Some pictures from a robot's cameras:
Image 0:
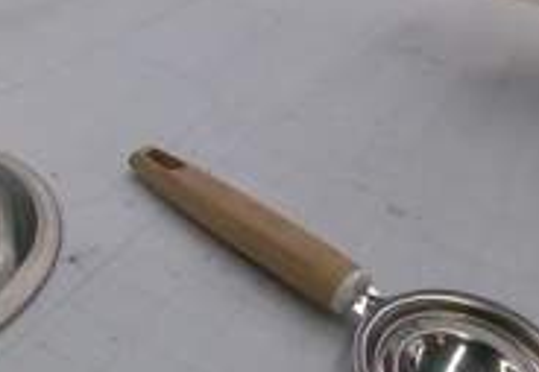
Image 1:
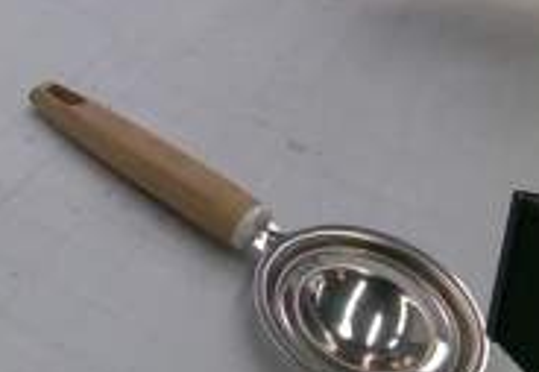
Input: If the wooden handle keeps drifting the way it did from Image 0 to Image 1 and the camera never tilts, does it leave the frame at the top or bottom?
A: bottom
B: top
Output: B
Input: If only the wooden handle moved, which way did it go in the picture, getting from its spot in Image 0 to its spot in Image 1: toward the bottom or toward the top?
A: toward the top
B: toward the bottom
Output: A
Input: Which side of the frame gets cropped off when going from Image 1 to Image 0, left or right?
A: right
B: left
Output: A
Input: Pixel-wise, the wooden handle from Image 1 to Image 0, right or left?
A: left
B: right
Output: B
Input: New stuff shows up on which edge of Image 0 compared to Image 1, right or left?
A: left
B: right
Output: A
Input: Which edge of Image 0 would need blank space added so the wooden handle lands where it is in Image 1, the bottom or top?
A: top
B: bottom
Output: B
